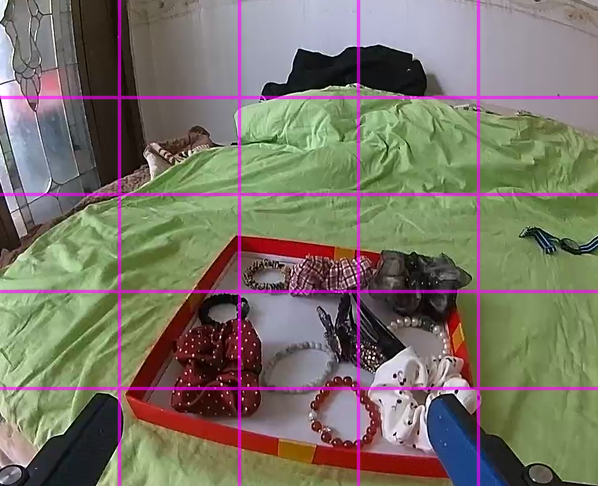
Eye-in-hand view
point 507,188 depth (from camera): 628 mm
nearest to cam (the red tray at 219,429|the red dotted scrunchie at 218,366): The red tray
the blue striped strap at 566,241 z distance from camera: 536 mm
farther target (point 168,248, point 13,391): Point 168,248
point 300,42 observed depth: 972 mm
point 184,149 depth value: 873 mm
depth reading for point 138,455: 214 mm
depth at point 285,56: 1010 mm
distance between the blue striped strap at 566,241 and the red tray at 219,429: 651 mm
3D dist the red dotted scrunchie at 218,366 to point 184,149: 732 mm
